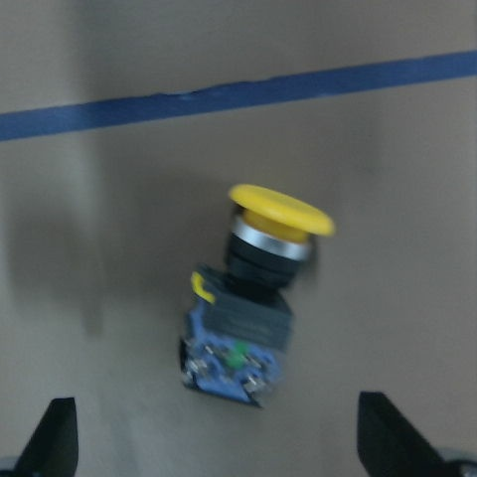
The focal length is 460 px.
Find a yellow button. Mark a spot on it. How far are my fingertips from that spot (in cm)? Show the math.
Where the fingertips would meet: pixel (213, 405), depth ≈ 16.0 cm
Yellow button: pixel (277, 214), depth ≈ 16.2 cm
Ahead = object depth - fingertip depth = 16.2 - 16.0 = 0.2 cm
Right of the fingertips ≈ 2.3 cm
Down from the fingertips ≈ -6.7 cm
Distance = sqrt(ahead^2 + right^2 + down^2) = sqrt(0.2^2 + 2.3^2 + (-6.7)^2) = 7.1 cm
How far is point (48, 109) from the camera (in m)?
0.176
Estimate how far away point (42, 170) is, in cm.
18.1
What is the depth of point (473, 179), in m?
0.196
